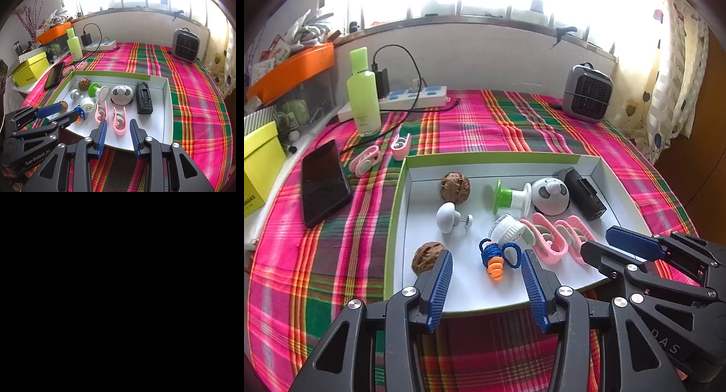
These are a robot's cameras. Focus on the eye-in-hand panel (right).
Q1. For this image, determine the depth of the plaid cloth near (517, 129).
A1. 0.300 meters

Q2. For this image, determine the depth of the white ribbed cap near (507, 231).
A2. 0.140 meters

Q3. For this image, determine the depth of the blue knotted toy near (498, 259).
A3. 0.130 meters

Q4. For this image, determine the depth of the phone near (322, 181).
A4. 0.180 meters

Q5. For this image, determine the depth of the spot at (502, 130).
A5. 0.288 meters

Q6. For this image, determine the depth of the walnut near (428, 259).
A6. 0.122 meters

